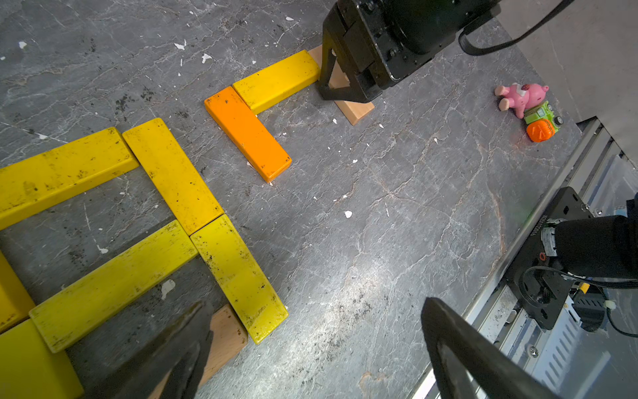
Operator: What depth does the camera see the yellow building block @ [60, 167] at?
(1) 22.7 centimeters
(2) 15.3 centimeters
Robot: (2)
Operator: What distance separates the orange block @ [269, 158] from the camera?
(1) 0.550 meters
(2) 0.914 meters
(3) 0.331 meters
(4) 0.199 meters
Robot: (4)
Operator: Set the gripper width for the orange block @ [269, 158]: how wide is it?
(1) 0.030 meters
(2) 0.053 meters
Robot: (1)
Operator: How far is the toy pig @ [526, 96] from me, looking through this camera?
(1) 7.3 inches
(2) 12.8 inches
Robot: (2)
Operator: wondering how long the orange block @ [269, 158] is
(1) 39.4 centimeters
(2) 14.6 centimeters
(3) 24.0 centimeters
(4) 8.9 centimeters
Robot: (4)
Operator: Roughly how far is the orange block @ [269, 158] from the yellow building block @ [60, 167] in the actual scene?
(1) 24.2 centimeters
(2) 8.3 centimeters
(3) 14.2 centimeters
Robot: (3)
